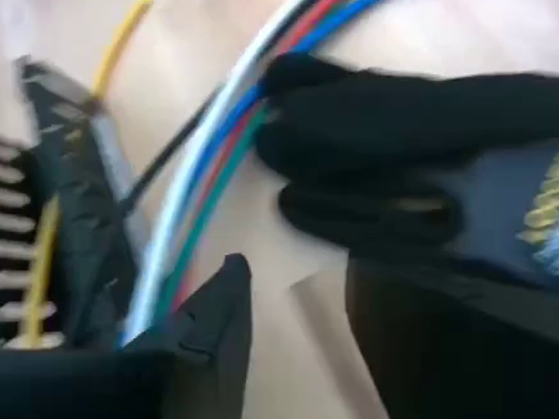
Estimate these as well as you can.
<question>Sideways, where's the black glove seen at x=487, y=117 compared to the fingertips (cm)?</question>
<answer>right 6 cm</answer>
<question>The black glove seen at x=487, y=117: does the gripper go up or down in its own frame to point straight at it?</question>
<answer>up</answer>
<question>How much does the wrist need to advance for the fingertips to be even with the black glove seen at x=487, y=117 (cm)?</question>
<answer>3 cm</answer>
